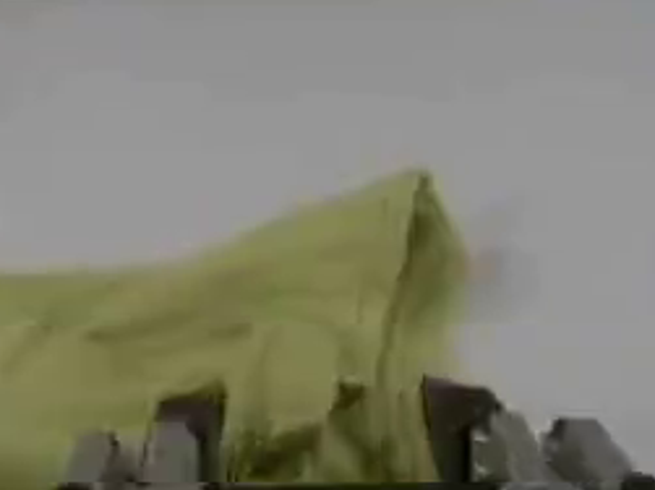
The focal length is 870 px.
Question: Compute the depth of the spot at x=538, y=69 in camera coordinates. (Unit: mm) A rough figure will do.
Answer: 443 mm

Question: Compute the depth of the spot at x=502, y=248 in camera coordinates. (Unit: mm) A rough figure will do.
Answer: 323 mm

Question: Compute the depth of the spot at x=416, y=288 in camera coordinates. (Unit: mm) A rough figure will do.
Answer: 292 mm

Question: Compute the depth of the spot at x=147, y=228 in camera coordinates. (Unit: mm) A rough figure will do.
Answer: 360 mm

